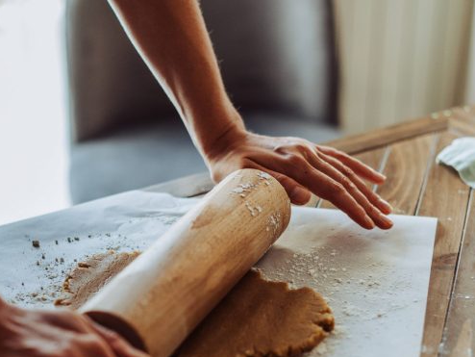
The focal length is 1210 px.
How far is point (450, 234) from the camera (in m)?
1.18
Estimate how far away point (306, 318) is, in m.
1.03
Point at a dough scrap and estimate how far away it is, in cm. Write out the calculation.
Pixel: (233, 318)
Edge pixels: (63, 284), (327, 334)
Apparent size = sqrt((327 - 63)^2 + (334 - 284)^2) = 269 px
True size: about 23.1 cm
Depth = focal length * true size / apparent size = 1210 * 23.1 / 269 = 103.9 cm
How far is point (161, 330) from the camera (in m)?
0.97
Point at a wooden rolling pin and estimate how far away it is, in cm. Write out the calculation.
Pixel: (192, 265)
Edge pixels: (121, 334), (279, 184)
Apparent size = sqrt((279 - 121)^2 + (334 - 184)^2) = 218 px
True size: about 18.6 cm
Depth = focal length * true size / apparent size = 1210 * 18.6 / 218 = 103.2 cm
